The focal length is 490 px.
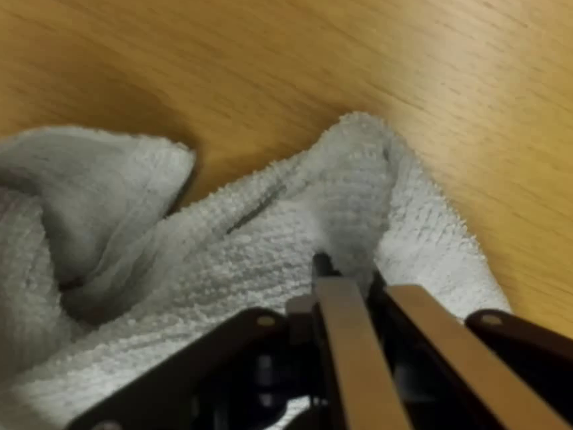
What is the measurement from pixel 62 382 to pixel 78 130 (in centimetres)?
8.3

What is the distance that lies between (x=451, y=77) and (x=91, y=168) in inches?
5.14

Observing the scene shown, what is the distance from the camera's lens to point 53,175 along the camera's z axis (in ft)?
0.548

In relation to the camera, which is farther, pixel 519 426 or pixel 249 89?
pixel 249 89

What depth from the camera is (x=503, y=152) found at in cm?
18.9

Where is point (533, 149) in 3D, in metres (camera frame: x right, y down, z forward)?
(0.092, -0.024, 0.189)

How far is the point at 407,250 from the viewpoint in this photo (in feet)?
0.576

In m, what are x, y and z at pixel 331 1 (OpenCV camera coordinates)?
(0.015, -0.070, 0.162)

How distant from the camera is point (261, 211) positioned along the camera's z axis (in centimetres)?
16.6

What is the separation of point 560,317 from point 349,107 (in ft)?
0.452

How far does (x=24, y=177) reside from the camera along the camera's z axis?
164 mm

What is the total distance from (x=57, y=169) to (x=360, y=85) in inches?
4.34

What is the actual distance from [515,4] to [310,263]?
0.357 feet

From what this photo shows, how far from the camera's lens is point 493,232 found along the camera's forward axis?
204mm

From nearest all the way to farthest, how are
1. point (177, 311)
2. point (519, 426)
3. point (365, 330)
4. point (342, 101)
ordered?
point (519, 426) → point (365, 330) → point (177, 311) → point (342, 101)

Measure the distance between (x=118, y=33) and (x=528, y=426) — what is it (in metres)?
0.156

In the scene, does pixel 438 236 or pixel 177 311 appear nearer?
pixel 177 311

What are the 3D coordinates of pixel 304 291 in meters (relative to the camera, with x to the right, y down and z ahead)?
(0.005, 0.024, 0.154)

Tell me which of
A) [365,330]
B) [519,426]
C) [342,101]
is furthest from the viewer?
[342,101]

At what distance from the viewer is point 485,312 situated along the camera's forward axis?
12.9cm

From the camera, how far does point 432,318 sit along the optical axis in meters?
0.119

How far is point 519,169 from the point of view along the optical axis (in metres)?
0.192
